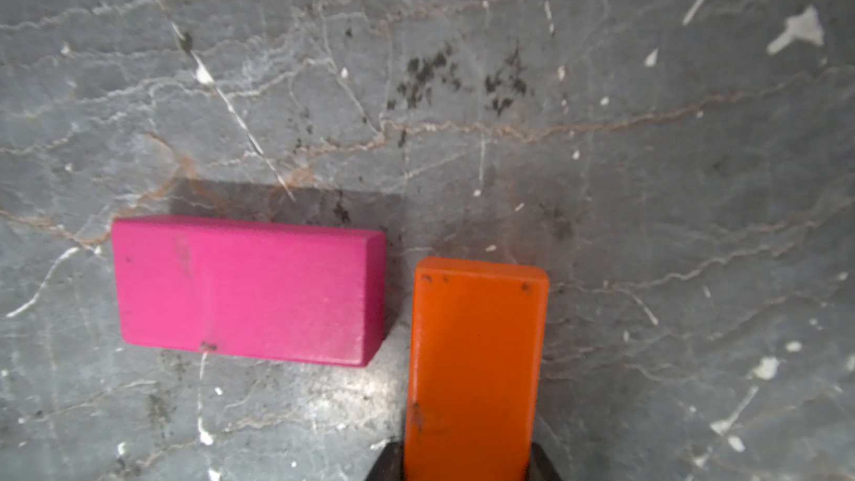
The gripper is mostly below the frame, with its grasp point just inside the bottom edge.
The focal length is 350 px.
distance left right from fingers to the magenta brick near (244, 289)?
left: 5.1cm
